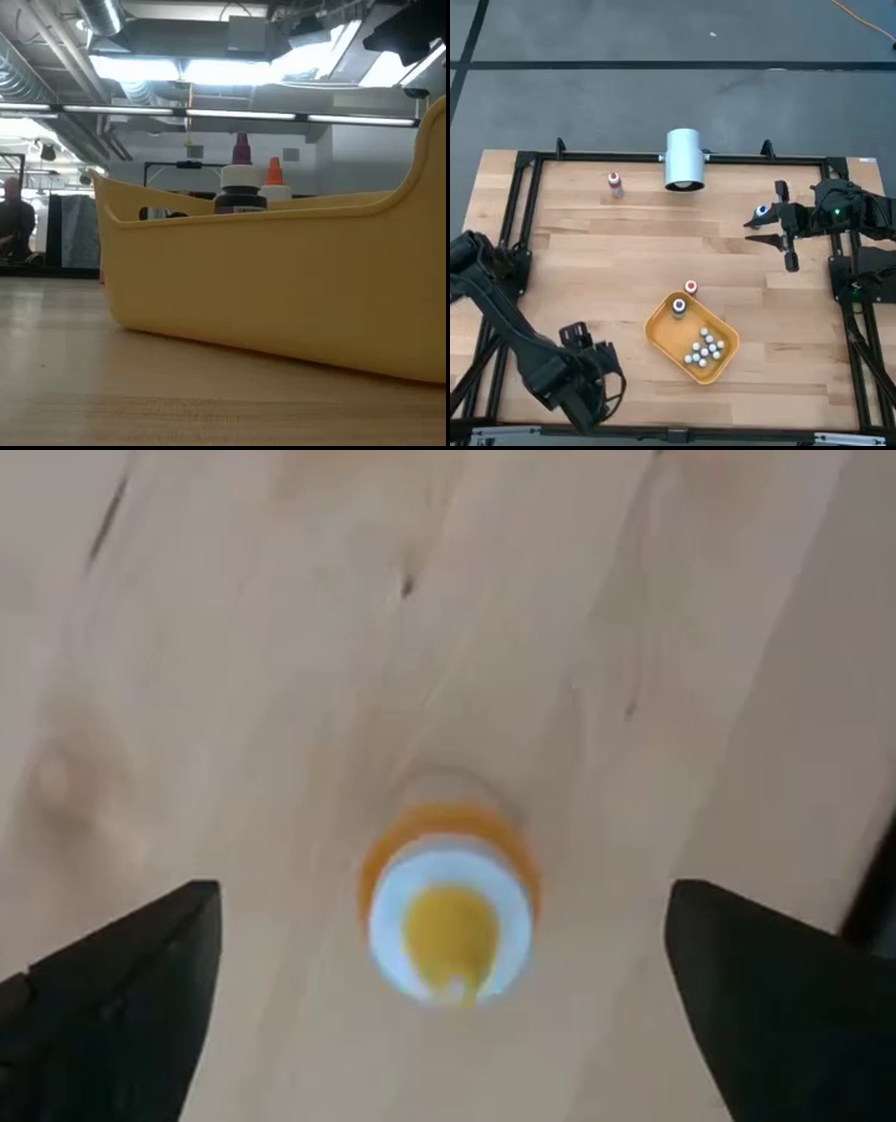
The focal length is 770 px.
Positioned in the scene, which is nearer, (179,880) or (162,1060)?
(162,1060)

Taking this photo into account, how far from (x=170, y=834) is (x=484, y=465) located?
0.467 ft

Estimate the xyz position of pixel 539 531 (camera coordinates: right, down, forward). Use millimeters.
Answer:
(25, -72, 224)

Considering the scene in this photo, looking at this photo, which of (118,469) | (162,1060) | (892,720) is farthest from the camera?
(892,720)

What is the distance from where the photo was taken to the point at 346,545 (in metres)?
0.22

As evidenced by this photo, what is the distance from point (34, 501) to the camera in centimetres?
21.4

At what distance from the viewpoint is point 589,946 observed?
240mm

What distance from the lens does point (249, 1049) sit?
237 mm

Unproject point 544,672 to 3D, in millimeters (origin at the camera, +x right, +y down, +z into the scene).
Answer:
(27, -33, 229)

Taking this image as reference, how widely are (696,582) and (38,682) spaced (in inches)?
7.71

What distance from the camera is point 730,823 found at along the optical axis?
238 mm

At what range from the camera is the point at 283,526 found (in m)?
0.22

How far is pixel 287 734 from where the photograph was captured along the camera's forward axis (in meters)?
0.23

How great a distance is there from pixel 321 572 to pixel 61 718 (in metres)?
0.09

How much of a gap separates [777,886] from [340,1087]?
0.15 meters

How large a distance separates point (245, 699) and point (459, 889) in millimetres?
117

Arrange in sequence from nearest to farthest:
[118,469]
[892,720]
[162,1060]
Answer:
[162,1060]
[118,469]
[892,720]

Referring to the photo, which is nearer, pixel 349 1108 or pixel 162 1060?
pixel 162 1060

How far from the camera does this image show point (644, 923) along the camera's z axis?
24.0 cm

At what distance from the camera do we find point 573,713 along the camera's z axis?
0.759 feet

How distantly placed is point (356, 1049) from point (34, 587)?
17.2 cm

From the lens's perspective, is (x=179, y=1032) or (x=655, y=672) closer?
(x=179, y=1032)

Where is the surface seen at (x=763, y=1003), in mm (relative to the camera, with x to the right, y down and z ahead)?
(35, 24, 91)
